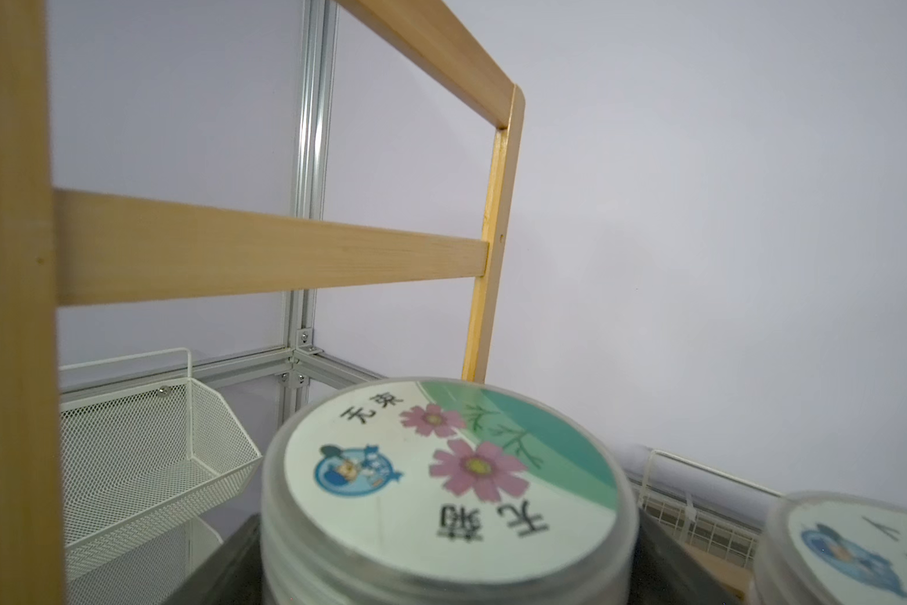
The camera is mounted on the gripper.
Relative to where the jaws point in the wrist view, the jar at pixel (445,470) is 2.3 cm up.
